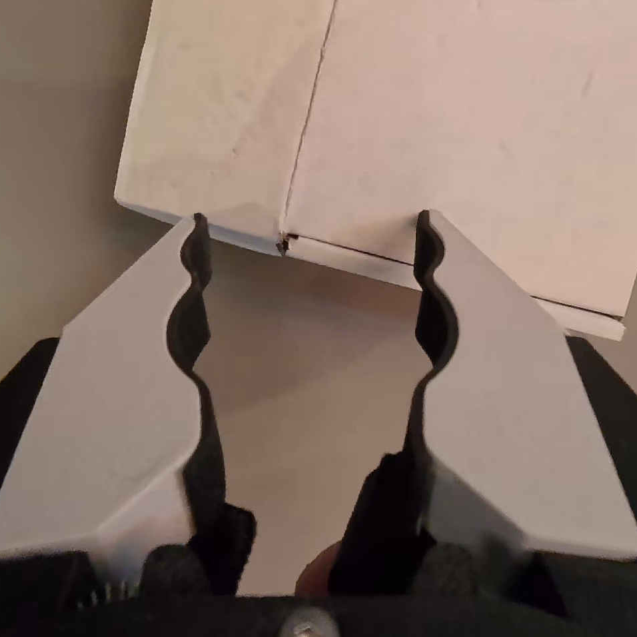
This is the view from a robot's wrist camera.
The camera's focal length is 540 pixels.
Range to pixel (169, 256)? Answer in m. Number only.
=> 0.111
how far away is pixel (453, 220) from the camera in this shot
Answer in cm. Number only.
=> 15.0
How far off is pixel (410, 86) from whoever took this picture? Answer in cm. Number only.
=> 14.2
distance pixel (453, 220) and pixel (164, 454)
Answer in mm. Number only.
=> 108
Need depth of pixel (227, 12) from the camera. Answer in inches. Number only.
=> 5.5
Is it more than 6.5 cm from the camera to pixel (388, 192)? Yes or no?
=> Yes.
